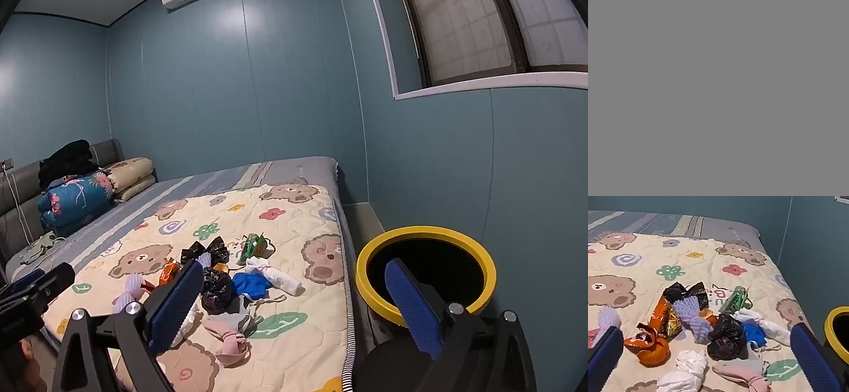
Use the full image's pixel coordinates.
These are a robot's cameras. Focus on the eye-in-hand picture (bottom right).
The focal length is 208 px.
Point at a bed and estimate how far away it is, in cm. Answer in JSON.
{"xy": [645, 228], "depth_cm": 136.1}
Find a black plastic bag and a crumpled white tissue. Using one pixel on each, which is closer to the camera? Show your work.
Black plastic bag: pixel (726, 335), depth ≈ 36.2 cm
Crumpled white tissue: pixel (682, 379), depth ≈ 28.7 cm
Depths: 28.7 < 36.2
Answer: crumpled white tissue
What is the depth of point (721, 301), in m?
0.561
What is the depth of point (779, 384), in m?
0.307
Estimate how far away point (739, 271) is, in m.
0.733
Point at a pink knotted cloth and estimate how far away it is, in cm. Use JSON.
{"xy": [750, 379], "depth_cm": 30.2}
